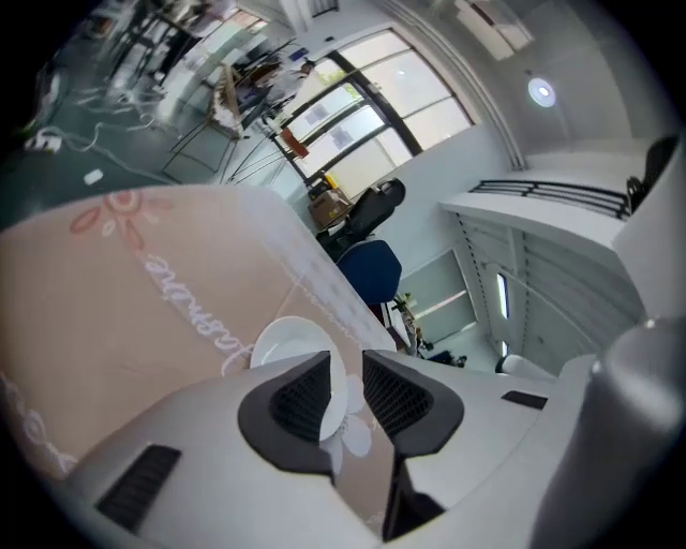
### Find how much deeper pixel (471, 328) is than pixel (462, 193) in this image. Measure in centimetres. Round it. Write numbers in words.
one hundred seventy-three centimetres

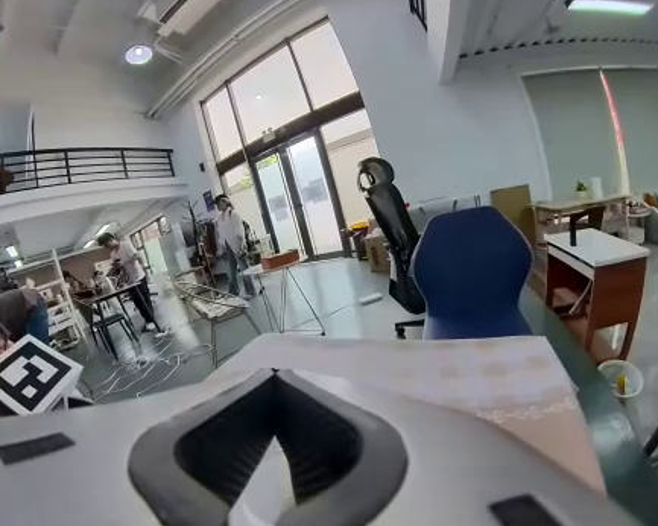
### Find how much deeper pixel (181, 306) is than pixel (161, 356) in this image. Measure in centimetres. Round it. Write numbers in words.
one hundred sixty-two centimetres

